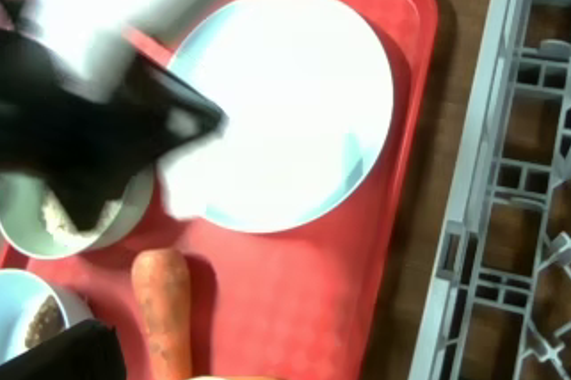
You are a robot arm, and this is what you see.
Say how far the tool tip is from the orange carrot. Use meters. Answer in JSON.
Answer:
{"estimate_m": 0.326}
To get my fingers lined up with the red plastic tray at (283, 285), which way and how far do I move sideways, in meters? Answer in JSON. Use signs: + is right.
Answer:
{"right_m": -0.062}
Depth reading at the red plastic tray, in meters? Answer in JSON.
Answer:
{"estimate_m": 0.400}
